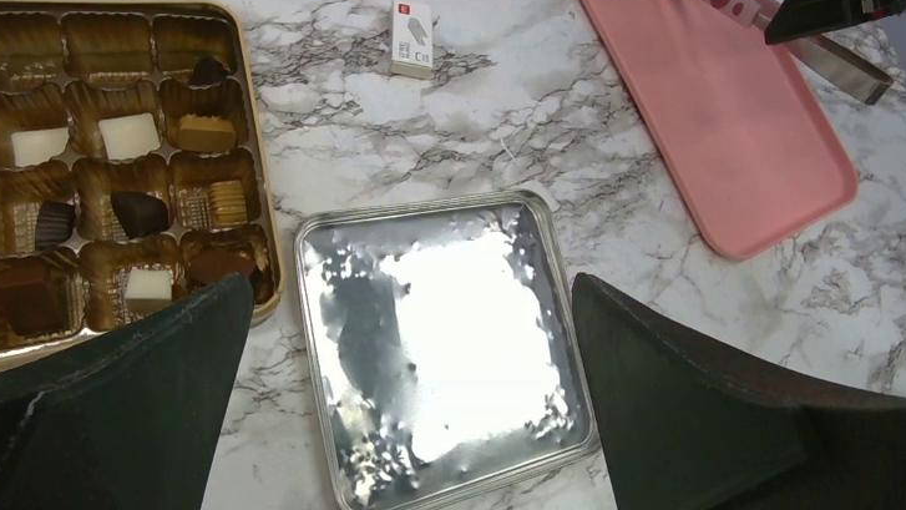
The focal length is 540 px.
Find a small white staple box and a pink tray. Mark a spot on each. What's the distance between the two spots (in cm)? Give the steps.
Small white staple box: at (410, 14), depth ≈ 40.1 cm
Pink tray: at (759, 166), depth ≈ 49.9 cm
Difference in the image plane ≈ 33.7 cm
Depth difference = 49.9 - 40.1 = 9.8 cm
Distance = sqrt(difference in the image plane^2 + depth difference^2) = sqrt(33.7^2 + 9.8^2) = 35.1 cm
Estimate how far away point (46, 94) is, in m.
0.274
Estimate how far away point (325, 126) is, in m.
0.369
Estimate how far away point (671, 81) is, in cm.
49.3
